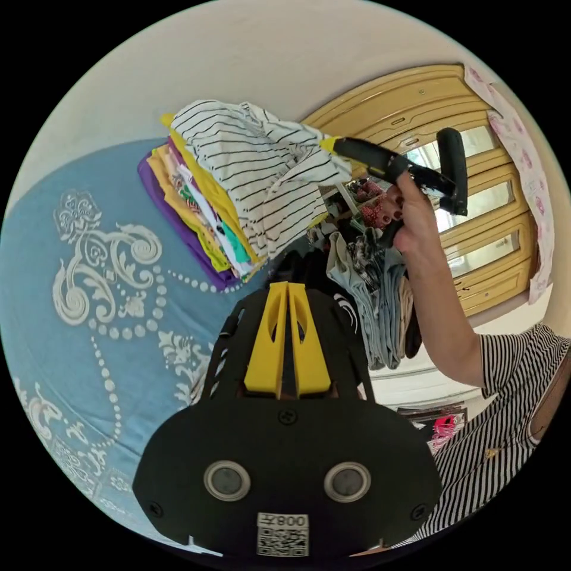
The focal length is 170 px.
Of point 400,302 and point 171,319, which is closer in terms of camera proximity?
point 171,319

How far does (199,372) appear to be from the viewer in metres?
0.251

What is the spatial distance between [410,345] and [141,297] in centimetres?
62.5

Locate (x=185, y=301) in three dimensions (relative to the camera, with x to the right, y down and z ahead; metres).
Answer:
(-0.186, 0.021, 0.272)

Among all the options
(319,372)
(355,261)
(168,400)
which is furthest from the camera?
(355,261)

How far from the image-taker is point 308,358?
72 millimetres

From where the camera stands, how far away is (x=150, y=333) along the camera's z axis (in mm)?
210

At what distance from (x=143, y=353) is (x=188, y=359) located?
79mm

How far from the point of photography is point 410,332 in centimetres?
36.5

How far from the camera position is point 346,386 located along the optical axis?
0.198 ft

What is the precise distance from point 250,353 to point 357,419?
53 millimetres

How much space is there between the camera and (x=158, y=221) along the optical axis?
251mm

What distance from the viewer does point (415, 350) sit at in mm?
392

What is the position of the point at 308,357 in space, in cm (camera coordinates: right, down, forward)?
(1.0, 3.1, 7.2)

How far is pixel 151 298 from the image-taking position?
0.225 metres

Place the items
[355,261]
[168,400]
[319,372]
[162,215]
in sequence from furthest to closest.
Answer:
[355,261]
[162,215]
[168,400]
[319,372]

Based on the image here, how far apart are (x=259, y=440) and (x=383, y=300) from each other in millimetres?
367

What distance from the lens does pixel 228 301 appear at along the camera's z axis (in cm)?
33.8

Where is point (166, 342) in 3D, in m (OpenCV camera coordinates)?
(-0.200, 0.086, 0.227)

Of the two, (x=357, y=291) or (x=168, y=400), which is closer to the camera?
(x=168, y=400)

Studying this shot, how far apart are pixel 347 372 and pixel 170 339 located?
282 millimetres

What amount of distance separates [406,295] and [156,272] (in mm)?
502

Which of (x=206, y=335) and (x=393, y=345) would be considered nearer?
(x=206, y=335)
